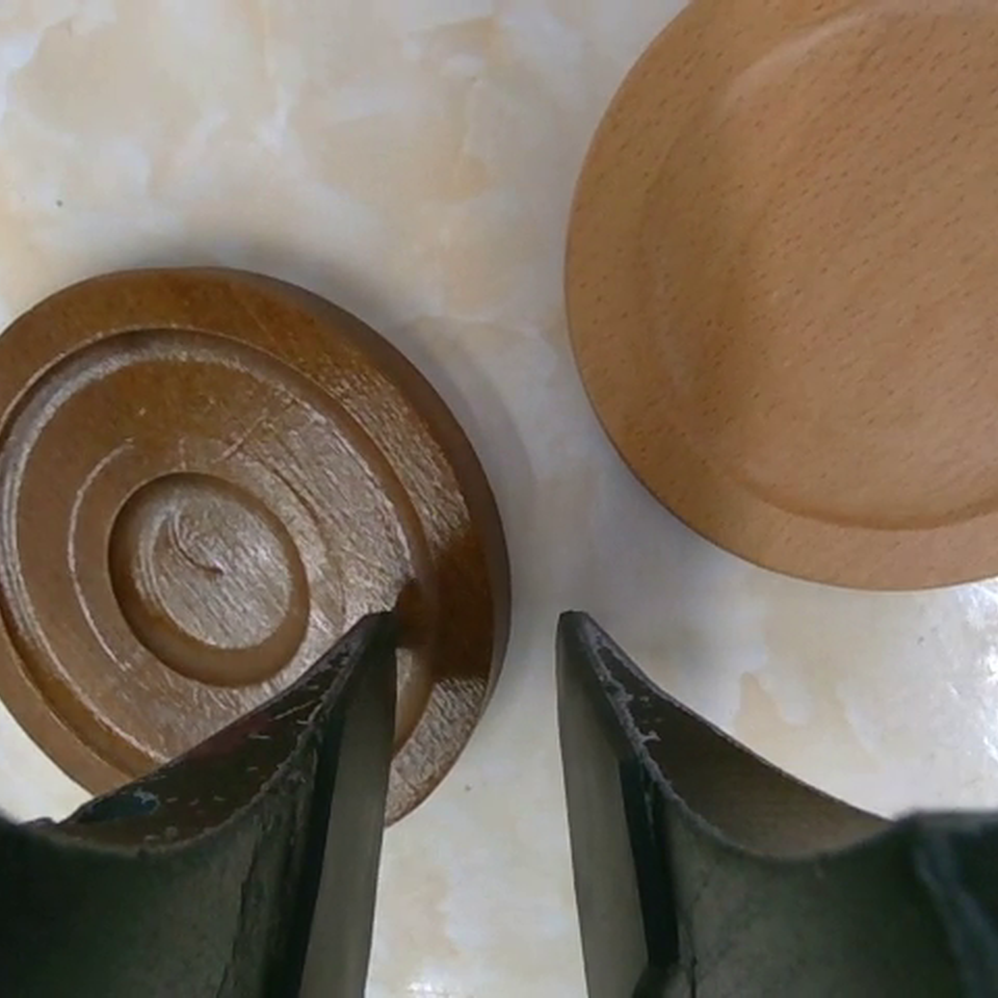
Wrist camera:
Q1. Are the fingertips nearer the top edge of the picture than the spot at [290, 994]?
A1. yes

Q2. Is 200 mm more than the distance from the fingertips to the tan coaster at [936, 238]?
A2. yes

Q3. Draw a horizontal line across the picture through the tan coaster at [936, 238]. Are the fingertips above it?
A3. no

